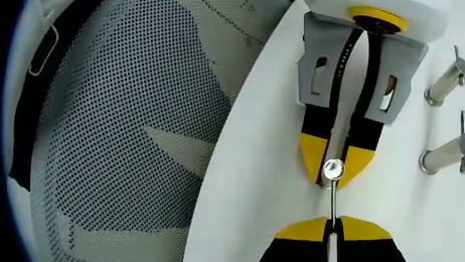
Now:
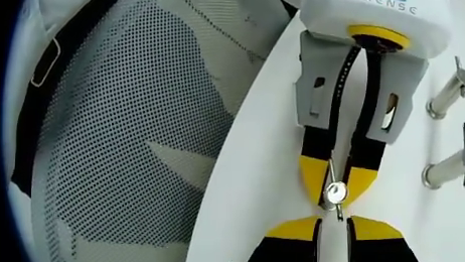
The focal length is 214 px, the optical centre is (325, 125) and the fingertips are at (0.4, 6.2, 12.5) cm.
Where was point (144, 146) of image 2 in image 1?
[140, 132]
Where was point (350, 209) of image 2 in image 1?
[345, 191]
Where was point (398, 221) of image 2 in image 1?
[391, 207]
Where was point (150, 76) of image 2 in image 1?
[149, 60]
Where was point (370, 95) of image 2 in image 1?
[370, 76]
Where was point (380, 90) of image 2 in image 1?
[380, 71]
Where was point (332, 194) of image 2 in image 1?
[329, 171]
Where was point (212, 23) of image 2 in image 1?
[211, 7]
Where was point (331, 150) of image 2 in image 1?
[330, 129]
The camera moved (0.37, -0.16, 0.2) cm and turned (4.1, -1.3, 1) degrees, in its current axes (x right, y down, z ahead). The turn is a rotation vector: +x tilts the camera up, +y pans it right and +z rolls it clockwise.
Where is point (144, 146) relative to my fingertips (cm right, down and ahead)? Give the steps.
In image 1: (140, 132)
Lens distortion: too large to triangulate
Depth ≈ 15.7 cm
Right of the camera ≈ -18.3 cm
Down from the camera ≈ 2.1 cm
From the fingertips = (right, down, depth) - fingertips = (-18.3, 2.1, 15.7) - (0.4, 6.2, 12.5) = (-18.7, -4.1, 3.2) cm
If I closed now, would that point be between the fingertips? no
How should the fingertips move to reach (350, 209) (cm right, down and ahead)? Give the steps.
In image 1: (345, 191)
Lens distortion: small
Without the rotation = (345, 191) rotated by (-4.1, 1.3, -1) degrees = (352, 208)
Disparity in x = 352 - 350 = 2 px, too small to triangulate
Depth ≈ 17.3 cm
Right of the camera ≈ 2.2 cm
Down from the camera ≈ 7.2 cm
From the fingertips = (right, down, depth) - fingertips = (2.2, 7.2, 17.3) - (0.4, 6.2, 12.5) = (1.8, 1.0, 4.8) cm
If I closed now, would that point be between the fingertips? no
